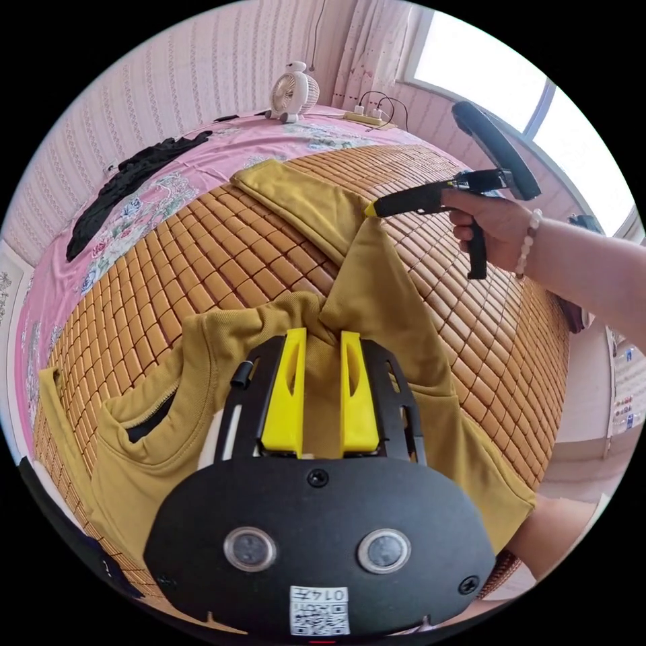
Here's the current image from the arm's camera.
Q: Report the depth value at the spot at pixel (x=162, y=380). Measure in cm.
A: 15.7
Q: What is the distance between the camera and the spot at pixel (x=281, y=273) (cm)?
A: 25.4
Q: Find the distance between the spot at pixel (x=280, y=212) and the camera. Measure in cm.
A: 29.2
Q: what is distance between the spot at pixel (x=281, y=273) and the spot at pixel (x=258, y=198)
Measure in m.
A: 0.195
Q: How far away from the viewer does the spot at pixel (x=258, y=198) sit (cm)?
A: 30.5
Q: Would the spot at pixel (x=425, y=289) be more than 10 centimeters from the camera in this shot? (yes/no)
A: Yes
